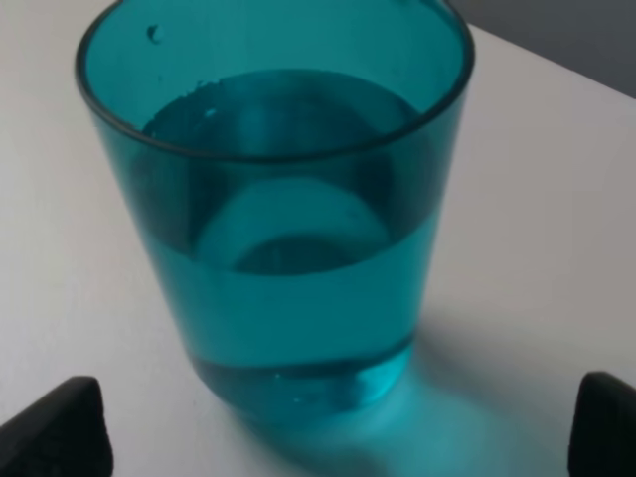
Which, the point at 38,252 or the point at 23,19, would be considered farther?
the point at 23,19

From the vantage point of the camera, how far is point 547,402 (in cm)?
18.0

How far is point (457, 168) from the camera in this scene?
0.811ft

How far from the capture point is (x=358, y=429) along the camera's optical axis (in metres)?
0.175

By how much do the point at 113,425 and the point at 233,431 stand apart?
0.114 feet

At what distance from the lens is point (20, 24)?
12.55 inches

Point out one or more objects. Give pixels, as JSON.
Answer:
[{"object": "cup", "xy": [274, 238]}]

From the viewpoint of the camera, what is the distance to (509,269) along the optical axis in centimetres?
21.2

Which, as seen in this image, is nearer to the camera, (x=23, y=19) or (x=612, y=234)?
(x=612, y=234)

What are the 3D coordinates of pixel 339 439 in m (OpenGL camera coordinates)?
(0.005, -0.057, -0.174)

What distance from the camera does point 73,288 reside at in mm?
210

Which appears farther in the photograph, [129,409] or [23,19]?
[23,19]

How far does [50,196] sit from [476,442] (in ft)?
0.588

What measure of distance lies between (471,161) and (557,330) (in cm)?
8.3

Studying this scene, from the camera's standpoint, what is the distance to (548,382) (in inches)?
7.25

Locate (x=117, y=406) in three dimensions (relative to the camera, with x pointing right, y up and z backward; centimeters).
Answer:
(-6.0, -5.0, -18.2)

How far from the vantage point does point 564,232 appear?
0.223 m

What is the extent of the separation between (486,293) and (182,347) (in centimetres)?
10.2
